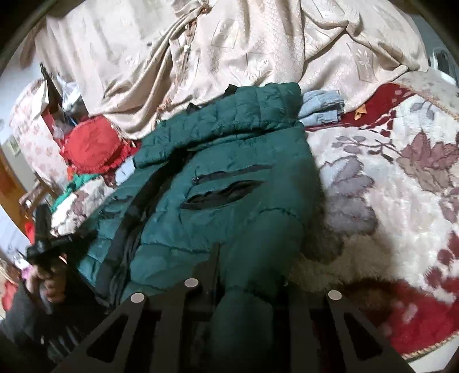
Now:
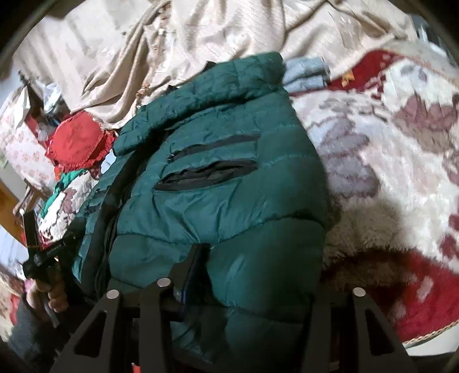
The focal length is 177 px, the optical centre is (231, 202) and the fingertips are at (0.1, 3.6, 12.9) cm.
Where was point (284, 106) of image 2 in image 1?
[300, 142]
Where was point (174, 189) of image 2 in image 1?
[198, 207]
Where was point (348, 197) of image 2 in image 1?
[350, 235]
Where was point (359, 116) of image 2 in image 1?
[368, 156]
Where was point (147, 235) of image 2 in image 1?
[172, 247]
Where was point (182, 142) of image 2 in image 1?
[206, 166]
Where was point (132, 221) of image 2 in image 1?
[157, 233]
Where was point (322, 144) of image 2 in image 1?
[333, 185]
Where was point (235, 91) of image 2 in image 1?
[257, 122]
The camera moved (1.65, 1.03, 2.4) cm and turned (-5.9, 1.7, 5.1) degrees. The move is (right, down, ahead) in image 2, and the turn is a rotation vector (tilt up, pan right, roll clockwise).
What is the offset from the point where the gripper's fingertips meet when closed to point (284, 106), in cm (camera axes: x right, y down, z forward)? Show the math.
Match in image 1: (300, 142)
Lens distortion: too large to triangulate
Depth ≈ 19.0 cm
Right of the camera ≈ 6.6 cm
Down from the camera ≈ -12.0 cm
From the fingertips = (right, down, depth) − fingertips = (6.6, -12.0, 19.0) − (0.1, 3.6, 12.9) = (6.5, -15.6, 6.1) cm
Between the fingers? no
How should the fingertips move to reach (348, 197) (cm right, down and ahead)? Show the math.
Match in image 1: (350, 235)
Lens distortion: too large to triangulate
Depth ≈ 11.5 cm
Right of the camera ≈ 9.0 cm
Down from the camera ≈ -0.4 cm
From the fingertips = (right, down, depth) − fingertips = (9.0, -0.4, 11.5) − (0.1, 3.6, 12.9) = (8.9, -4.0, -1.4) cm
Between the fingers? no
